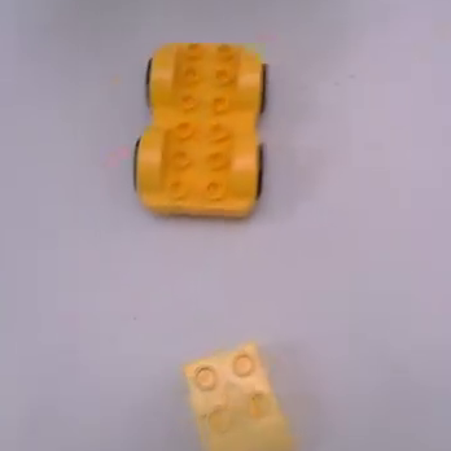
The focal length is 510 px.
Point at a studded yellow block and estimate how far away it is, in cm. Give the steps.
Pixel: (245, 434)
Edge pixels: (198, 426), (276, 400)
Span in the image = sqrt((276 - 198)**2 + (426 - 400)**2) = 82 px
Actual span ~ 3.2 cm
Depth = focal length * actual span / span in the image = 510 * 3.2 / 82 = 19.9 cm
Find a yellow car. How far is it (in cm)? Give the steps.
Pixel: (200, 149)
Edge pixels: (148, 127), (257, 132)
Span in the image = sqrt((257 - 148)**2 + (132 - 127)**2) = 109 px
Actual span ~ 5.2 cm
Depth = focal length * actual span / span in the image = 510 * 5.2 / 109 = 24.3 cm
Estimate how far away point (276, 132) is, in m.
0.271
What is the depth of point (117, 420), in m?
0.215
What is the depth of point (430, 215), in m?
0.252
